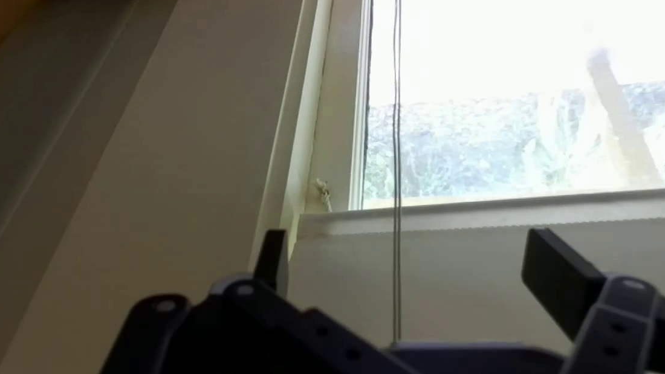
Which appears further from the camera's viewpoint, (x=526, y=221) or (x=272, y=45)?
(x=272, y=45)

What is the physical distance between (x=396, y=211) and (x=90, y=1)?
1.662 feet

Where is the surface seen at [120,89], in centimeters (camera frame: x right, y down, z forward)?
(-20.5, -9.4, 42.8)

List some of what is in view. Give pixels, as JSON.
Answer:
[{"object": "cord", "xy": [397, 153]}]

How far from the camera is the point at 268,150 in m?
0.323

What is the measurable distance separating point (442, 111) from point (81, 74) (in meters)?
0.377

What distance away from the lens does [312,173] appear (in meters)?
0.366

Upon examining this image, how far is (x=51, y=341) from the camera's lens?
262mm

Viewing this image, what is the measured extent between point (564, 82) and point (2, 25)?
1.656 ft

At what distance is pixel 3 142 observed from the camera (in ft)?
1.397

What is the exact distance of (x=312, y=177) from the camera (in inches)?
14.29

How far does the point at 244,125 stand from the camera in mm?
344

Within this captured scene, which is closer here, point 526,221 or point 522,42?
point 526,221

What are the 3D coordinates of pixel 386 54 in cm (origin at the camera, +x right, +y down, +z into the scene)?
(5.9, -14.8, 49.7)

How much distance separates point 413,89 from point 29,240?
367mm

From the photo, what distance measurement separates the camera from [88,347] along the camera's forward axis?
0.255 metres

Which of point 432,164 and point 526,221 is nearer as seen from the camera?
point 526,221

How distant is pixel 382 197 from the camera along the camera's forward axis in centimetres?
37.1
